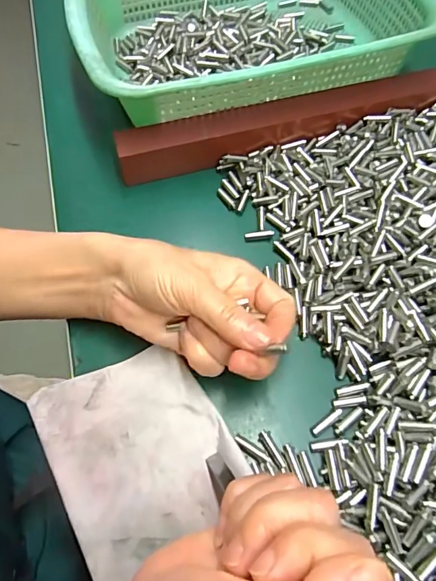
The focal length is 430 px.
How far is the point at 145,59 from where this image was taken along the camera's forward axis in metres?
0.374

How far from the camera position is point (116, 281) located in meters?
0.251

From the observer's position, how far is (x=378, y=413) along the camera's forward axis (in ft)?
0.853

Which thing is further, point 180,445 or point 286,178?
point 286,178

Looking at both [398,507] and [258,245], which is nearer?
[398,507]

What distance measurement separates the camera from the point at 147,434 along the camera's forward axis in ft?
0.858

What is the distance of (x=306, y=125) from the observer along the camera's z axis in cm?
34.7

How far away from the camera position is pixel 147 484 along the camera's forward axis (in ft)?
0.824

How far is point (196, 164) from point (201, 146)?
20 millimetres

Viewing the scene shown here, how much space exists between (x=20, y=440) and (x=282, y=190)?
0.963 feet

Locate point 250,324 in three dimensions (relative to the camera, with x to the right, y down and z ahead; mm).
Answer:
(17, 16, 223)

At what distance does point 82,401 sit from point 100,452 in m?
0.030

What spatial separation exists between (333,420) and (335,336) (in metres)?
0.049

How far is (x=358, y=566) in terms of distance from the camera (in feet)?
0.485

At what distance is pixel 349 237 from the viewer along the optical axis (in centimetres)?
30.3

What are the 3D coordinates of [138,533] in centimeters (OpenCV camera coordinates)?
(-4.0, 12.0, 24.1)

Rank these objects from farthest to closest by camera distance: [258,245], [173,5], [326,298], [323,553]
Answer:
1. [173,5]
2. [258,245]
3. [326,298]
4. [323,553]

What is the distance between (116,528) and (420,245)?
0.247 meters

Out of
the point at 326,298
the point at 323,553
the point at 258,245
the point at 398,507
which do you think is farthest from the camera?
the point at 258,245

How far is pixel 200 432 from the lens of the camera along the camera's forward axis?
0.859ft

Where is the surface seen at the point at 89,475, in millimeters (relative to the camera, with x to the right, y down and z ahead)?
(-70, 98, 253)

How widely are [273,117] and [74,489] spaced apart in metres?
0.278

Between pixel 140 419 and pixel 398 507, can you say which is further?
pixel 140 419
